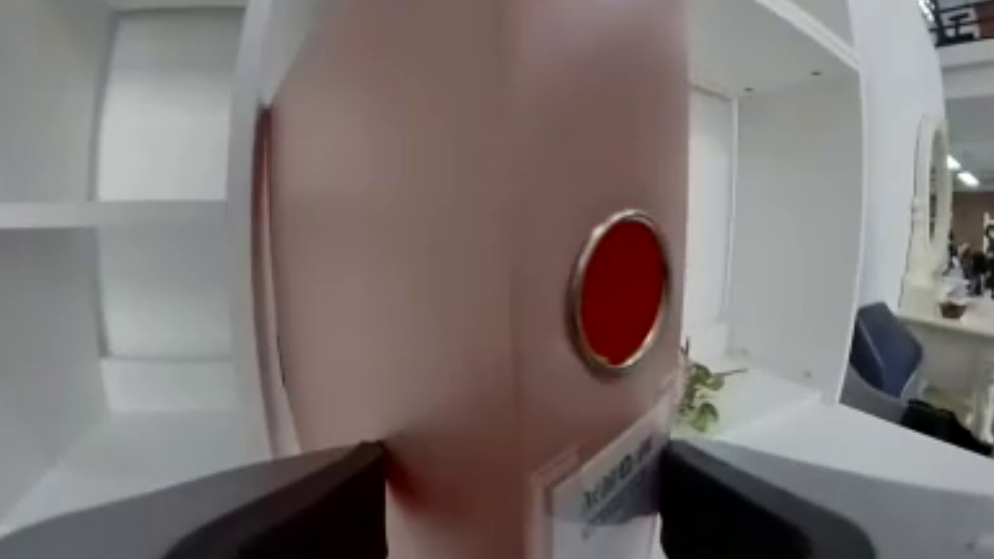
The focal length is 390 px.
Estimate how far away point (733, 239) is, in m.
0.682
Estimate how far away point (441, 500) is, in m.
0.065
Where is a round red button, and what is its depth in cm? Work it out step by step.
Pixel: (625, 288)
Edges: (618, 213), (618, 373)
Apparent span = 373 - 213 = 160 px
Real span ≈ 2.5 cm
Distance from the camera = focal length * real span / apparent span = 390 * 2.5 / 160 = 6.1 cm
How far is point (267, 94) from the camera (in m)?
0.198
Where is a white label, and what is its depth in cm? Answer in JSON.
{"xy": [607, 493], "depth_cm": 6.1}
